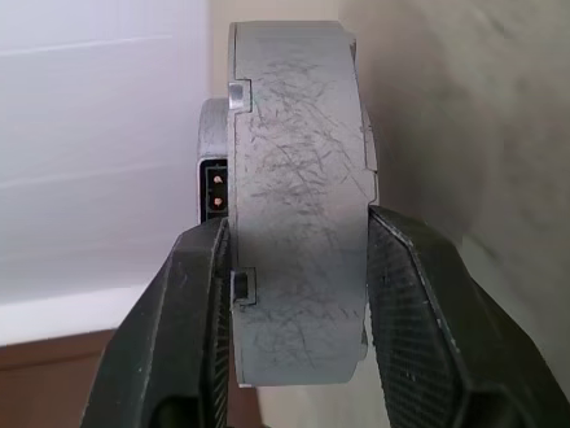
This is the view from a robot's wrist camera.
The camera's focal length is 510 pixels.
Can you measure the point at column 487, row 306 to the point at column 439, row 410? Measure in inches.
approx 0.6in
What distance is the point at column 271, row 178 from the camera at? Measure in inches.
I'd say 3.6in.
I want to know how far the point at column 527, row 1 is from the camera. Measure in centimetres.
Around 8.0cm.
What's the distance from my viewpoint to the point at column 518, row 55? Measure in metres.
The depth is 0.085m.
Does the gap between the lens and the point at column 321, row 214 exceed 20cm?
nope
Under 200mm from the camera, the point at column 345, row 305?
yep
